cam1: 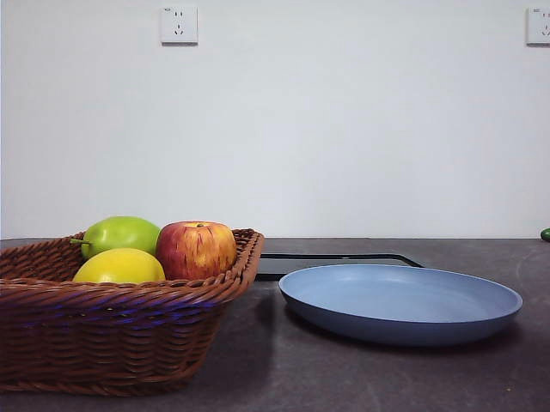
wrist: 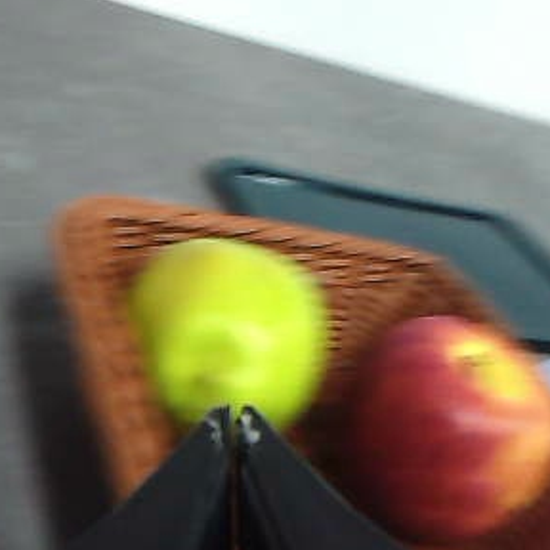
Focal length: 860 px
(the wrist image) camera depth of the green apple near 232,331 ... 26.4 centimetres
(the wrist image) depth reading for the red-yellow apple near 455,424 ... 27.9 centimetres
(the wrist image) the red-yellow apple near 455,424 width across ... 7.0 centimetres
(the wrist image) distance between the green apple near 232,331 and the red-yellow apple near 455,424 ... 8.0 centimetres
